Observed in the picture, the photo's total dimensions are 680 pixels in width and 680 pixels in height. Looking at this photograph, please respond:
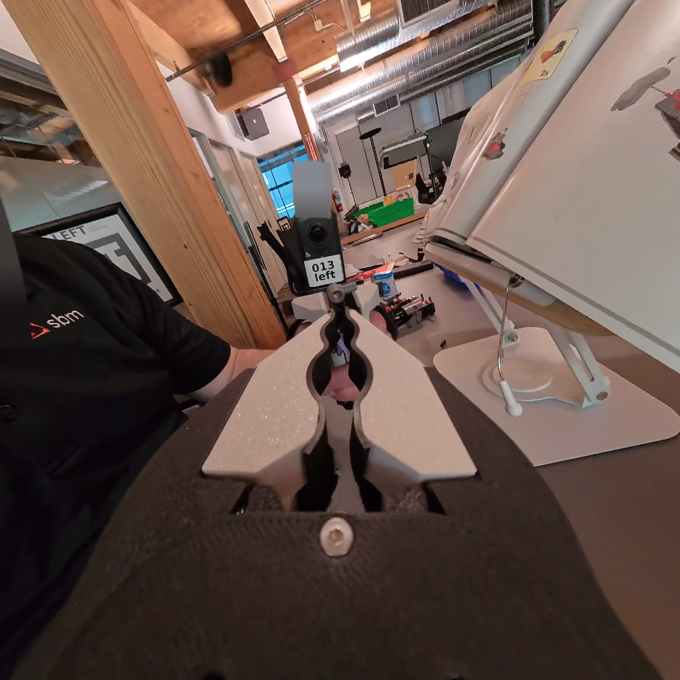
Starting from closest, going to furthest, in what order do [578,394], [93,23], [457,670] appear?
[457,670], [578,394], [93,23]

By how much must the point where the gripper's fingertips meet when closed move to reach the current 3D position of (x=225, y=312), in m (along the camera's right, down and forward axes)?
(-0.339, -0.066, 0.688)

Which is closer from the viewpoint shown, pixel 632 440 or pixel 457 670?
pixel 457 670

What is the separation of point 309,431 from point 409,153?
2.112 m

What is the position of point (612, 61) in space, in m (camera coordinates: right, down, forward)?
(0.170, -0.173, 0.177)

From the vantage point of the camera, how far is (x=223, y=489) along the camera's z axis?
0.197 ft

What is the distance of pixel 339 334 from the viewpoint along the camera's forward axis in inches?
5.59

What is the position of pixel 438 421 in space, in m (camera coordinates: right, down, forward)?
(0.026, 0.022, 0.076)

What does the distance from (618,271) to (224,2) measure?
206.10 inches

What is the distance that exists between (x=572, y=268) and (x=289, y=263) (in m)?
2.392

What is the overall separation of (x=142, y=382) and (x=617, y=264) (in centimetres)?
44.3

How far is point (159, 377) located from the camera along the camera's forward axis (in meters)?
0.381

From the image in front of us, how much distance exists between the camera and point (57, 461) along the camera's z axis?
0.253 meters

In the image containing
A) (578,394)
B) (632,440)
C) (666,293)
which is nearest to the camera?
(666,293)

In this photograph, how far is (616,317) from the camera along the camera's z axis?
14.0 centimetres

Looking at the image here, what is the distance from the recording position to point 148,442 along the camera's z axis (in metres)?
0.332

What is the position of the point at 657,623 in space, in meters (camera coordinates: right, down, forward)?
(0.180, 0.161, 0.162)

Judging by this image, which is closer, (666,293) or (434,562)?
(434,562)

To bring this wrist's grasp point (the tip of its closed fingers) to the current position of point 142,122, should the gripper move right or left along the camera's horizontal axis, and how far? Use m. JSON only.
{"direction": "left", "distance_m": 0.445}

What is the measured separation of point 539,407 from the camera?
308 millimetres

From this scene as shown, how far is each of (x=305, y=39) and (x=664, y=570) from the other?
6.016 m

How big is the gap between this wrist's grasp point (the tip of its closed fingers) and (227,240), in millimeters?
791

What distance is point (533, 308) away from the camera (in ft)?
0.660

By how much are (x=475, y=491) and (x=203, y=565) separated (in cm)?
5.3

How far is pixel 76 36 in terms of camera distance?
579mm

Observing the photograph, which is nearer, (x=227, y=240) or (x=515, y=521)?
(x=515, y=521)

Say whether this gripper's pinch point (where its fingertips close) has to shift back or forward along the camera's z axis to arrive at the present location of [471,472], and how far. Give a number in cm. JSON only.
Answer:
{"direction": "back", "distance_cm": 8.8}
